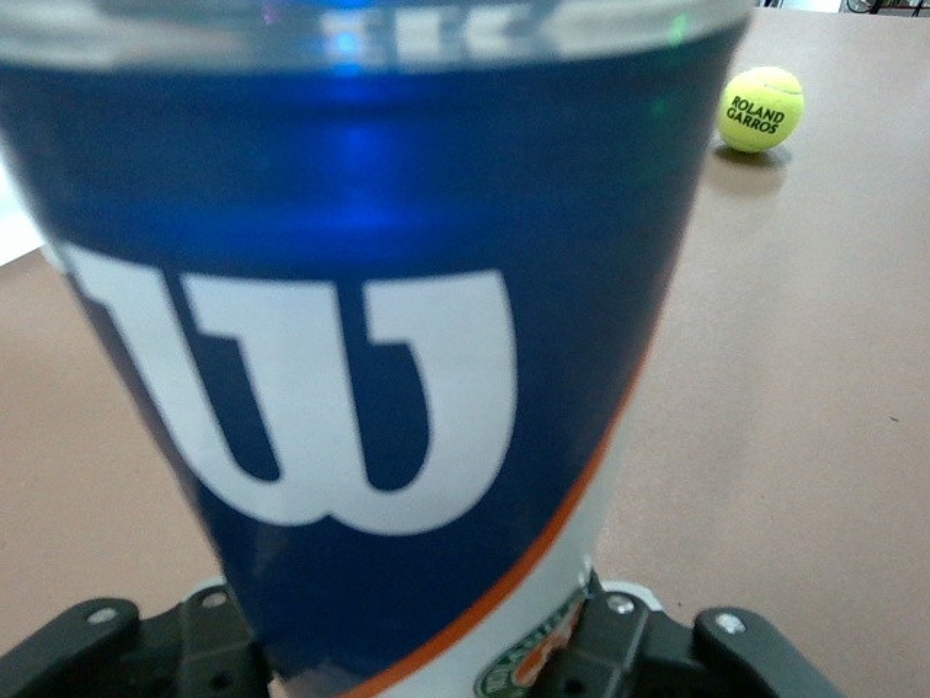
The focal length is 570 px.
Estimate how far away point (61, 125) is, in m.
0.063
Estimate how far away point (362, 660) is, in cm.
8.5
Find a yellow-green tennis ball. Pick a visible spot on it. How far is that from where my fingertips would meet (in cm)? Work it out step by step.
Where the fingertips would meet: pixel (434, 568), depth ≈ 16.4 cm
Yellow-green tennis ball: pixel (760, 109), depth ≈ 45.0 cm
Forward = object depth − fingertip depth = 45.0 − 16.4 = 28.6 cm
Right of the fingertips ≈ 24.5 cm
Down from the fingertips ≈ -26.0 cm
Straight-line distance = √(forward² + right² + down²) = √(28.6² + 24.5² + (-26.0)²) = 45.8 cm
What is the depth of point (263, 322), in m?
0.069
